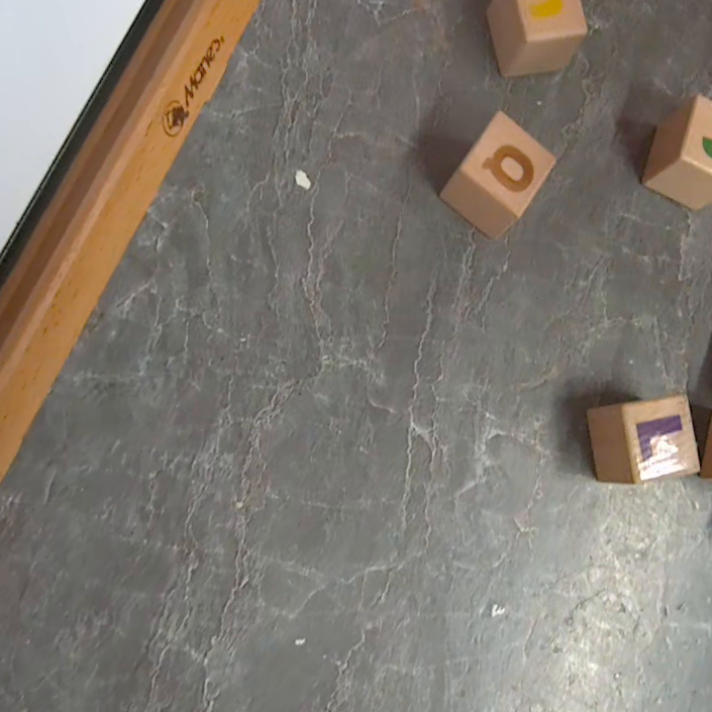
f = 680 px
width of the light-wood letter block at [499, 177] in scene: 3 cm
